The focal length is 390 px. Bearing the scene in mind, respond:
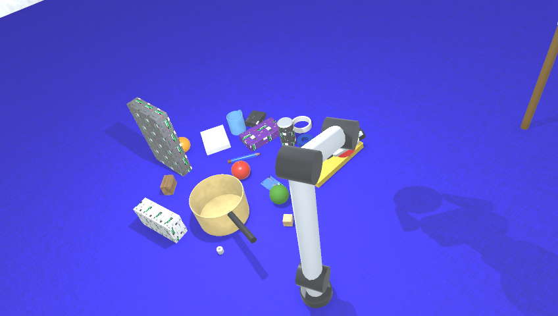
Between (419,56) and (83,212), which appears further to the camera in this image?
(419,56)

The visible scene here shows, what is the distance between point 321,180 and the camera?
1.469 m

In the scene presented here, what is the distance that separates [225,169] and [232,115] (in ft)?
0.939

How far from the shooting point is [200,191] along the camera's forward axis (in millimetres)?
1453

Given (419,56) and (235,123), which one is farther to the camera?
(419,56)

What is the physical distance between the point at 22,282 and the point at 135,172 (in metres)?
0.576

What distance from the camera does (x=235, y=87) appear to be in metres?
2.054

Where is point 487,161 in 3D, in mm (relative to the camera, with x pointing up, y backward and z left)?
(-13, -1437, -776)

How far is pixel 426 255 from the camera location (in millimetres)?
1215

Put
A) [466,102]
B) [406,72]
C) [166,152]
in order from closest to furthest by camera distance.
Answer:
[166,152] < [466,102] < [406,72]

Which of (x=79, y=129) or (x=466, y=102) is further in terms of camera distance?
(x=79, y=129)

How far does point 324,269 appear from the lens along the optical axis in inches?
42.52

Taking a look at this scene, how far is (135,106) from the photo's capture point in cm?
150.3

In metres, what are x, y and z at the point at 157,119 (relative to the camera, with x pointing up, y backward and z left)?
(0.142, -1.427, 0.449)

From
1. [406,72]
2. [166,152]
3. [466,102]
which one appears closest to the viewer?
[166,152]

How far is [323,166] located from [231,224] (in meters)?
0.439

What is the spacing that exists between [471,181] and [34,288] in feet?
5.247

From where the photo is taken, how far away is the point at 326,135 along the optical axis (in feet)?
2.977

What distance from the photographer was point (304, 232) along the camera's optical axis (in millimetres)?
938

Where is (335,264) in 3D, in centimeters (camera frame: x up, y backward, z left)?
(-34.2, -124.3, -18.1)

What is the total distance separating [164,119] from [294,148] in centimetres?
79.1

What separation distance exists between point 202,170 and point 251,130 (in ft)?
0.918

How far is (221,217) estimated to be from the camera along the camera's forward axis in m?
1.316
